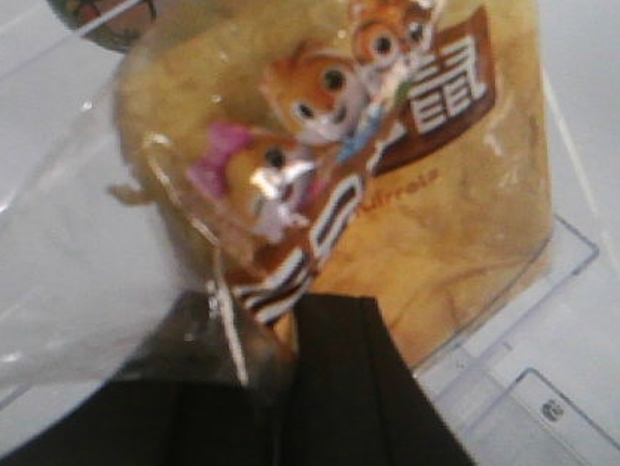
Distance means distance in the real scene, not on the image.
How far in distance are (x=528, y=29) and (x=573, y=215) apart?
0.232m

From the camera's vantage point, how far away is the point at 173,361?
95 mm

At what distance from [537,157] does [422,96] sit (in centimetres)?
3.9

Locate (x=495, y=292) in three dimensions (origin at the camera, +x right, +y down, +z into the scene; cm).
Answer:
(4.2, 1.3, 16.8)

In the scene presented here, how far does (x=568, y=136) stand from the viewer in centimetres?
38.8

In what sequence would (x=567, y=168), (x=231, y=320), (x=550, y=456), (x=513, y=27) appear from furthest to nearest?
(x=567, y=168), (x=550, y=456), (x=513, y=27), (x=231, y=320)

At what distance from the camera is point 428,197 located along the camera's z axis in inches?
5.74

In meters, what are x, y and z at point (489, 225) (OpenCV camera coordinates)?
(0.038, -0.002, 0.158)

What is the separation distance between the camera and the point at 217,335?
9.8cm

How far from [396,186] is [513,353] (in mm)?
212

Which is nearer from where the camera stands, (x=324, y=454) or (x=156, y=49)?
(x=324, y=454)

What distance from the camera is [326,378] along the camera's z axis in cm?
9.4

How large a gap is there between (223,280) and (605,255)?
292 millimetres

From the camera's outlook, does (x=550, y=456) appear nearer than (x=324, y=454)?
No

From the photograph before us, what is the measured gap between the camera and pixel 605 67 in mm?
410

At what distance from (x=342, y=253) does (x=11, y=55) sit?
1.161ft

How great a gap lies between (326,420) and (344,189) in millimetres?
44

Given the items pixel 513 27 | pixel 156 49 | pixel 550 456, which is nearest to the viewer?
pixel 156 49

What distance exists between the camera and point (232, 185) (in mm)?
108

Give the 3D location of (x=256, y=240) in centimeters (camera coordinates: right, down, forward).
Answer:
(-0.8, 0.1, 10.8)

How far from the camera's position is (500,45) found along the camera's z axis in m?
0.146

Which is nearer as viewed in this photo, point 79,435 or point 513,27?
point 79,435

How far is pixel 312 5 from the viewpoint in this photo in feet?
0.413
